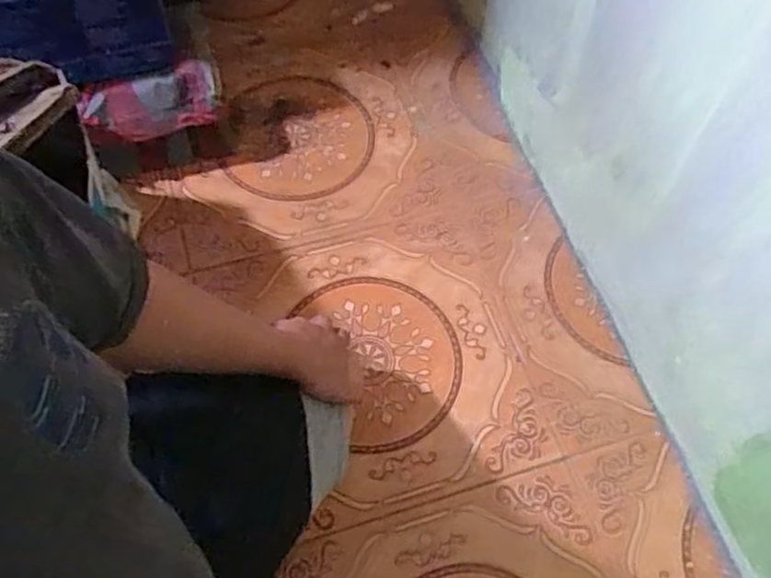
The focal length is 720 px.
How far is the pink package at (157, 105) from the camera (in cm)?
104.7
